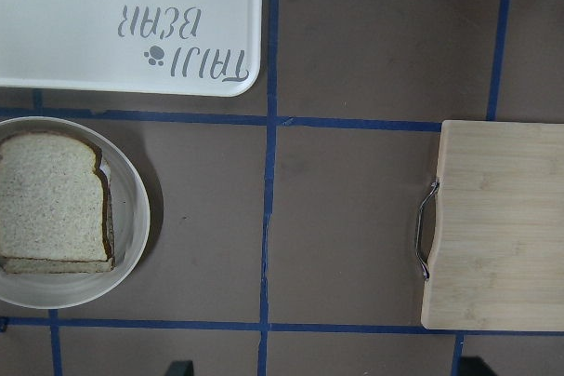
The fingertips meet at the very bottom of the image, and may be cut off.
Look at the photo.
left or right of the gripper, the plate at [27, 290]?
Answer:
left
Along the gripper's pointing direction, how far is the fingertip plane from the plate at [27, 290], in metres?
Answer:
0.320
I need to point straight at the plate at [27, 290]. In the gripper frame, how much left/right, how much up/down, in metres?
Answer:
left by 0.310, down by 0.060
